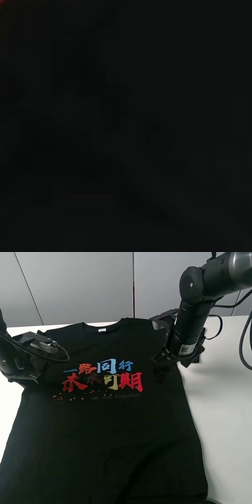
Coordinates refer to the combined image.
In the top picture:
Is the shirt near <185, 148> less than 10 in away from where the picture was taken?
Yes
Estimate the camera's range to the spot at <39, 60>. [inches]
6.2 in
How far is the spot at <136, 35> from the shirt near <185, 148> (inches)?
1.5 in
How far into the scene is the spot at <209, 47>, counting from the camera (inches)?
6.1 in
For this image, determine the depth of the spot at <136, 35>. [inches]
6.1 in
